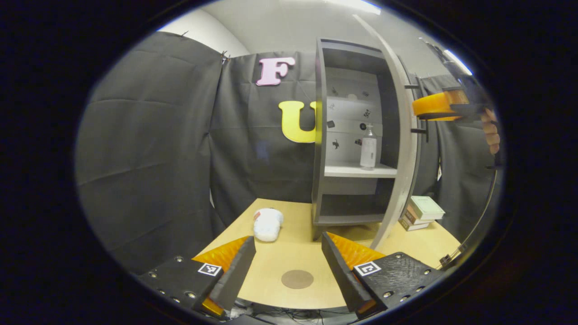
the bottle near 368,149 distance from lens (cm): 47.8
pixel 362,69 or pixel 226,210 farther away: pixel 226,210
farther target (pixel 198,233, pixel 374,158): pixel 198,233
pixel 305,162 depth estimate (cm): 87.7
